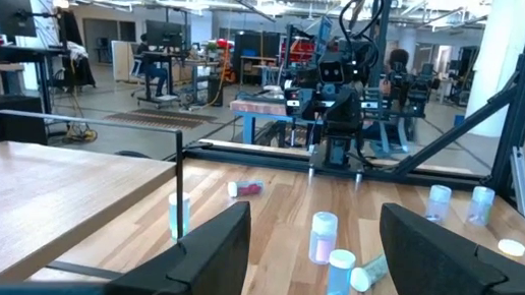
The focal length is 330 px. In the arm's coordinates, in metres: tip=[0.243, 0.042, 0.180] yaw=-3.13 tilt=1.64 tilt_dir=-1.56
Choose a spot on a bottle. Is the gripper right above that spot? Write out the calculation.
Bottle: pixel (325, 220)
Where the gripper would land: below the picture
Offset right in the picture: about 0.040 m
Offset up in the picture: about 0.284 m
Picture right, in the arm's axes = (cos(yaw), sin(yaw)) = (cos(-3.13), sin(-3.13)) = (-1.000, -0.012)
Picture up, in the arm's axes = (-sin(yaw), cos(yaw)) = (0.012, -1.000)
Move = offset right * picture right + offset up * picture up = 0.040 * (-1.000, -0.012) + 0.284 * (0.012, -1.000) = (-0.037, -0.284) m
Target = tip + move = (0.243, 0.042) + (-0.037, -0.284) = (0.206, -0.242) m
Length of the move = sqrt((-0.037)^2 + (-0.284)^2) = 0.286 m
Lined up (within 0.02 m)? 0.286 >= 0.02, so no
